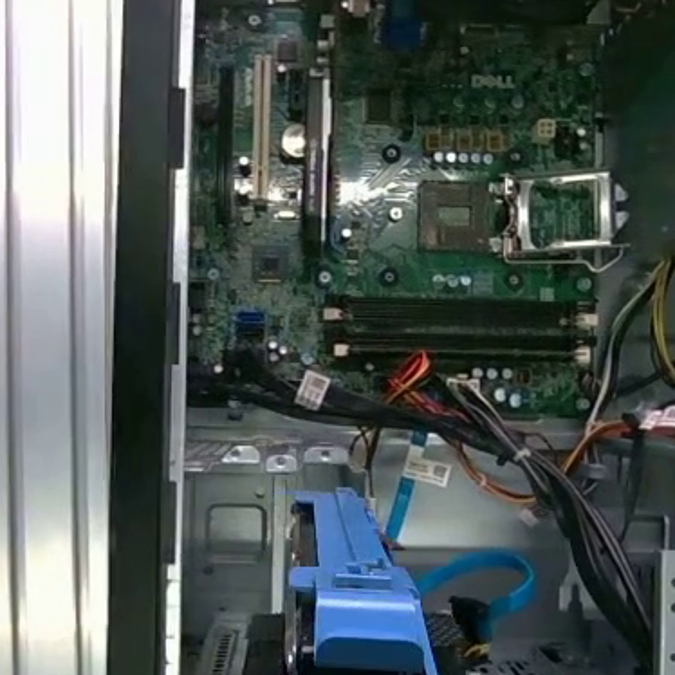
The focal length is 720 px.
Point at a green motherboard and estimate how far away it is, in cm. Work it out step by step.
Position in the image: (356, 147)
Edge pixels: (388, 372), (400, 25)
Span in pixels = √((400 - 388)² + (372 - 25)²) = 347 px
Actual span ≈ 20.7 cm
Distance from the camera = focal length · actual span / span in pixels = 720 · 20.7 / 347 = 43.0 cm
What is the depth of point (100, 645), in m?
0.44
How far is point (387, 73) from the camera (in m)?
0.43
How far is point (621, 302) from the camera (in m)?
0.44
